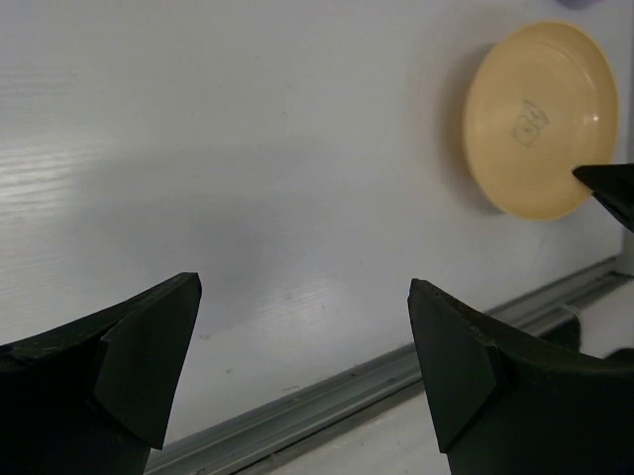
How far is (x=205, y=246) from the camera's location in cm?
31.3

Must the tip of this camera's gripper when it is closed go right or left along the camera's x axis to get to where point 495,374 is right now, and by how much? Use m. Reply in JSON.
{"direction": "right", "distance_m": 0.041}

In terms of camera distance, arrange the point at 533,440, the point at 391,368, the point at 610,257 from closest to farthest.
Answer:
the point at 533,440 < the point at 391,368 < the point at 610,257

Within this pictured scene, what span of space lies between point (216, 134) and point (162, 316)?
21.9cm

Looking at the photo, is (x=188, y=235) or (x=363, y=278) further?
(x=363, y=278)

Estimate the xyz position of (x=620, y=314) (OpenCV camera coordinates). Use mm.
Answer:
(534, 128, 677)

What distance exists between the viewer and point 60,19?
0.814 ft

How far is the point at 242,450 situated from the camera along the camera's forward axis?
0.358m

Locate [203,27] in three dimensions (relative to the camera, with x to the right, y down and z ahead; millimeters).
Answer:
(-86, -162, 291)

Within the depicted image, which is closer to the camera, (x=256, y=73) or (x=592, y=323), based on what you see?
(x=256, y=73)

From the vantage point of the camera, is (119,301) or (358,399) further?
(358,399)

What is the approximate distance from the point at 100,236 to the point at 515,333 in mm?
274

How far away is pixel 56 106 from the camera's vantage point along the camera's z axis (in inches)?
9.94

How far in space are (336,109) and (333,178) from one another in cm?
6.3

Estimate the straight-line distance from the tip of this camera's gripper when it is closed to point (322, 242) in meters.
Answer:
0.218

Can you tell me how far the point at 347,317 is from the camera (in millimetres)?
393

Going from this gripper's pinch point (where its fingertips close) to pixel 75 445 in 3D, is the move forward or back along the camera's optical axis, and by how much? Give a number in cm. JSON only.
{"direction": "back", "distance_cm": 7.2}

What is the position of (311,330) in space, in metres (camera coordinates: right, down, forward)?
(-0.005, 0.085, 0.374)

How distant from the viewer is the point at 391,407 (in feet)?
1.430

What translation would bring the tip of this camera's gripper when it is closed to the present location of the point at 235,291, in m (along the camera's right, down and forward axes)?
(-0.063, 0.026, 0.181)

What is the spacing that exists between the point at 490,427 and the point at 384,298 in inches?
13.34

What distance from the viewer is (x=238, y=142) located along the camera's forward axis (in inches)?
12.42

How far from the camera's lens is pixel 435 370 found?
0.115 m

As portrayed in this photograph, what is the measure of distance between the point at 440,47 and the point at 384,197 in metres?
0.172

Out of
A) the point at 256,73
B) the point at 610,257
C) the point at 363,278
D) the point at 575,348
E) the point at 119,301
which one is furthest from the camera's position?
the point at 610,257

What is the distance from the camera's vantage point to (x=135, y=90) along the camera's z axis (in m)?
0.274

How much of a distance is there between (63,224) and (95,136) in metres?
0.064
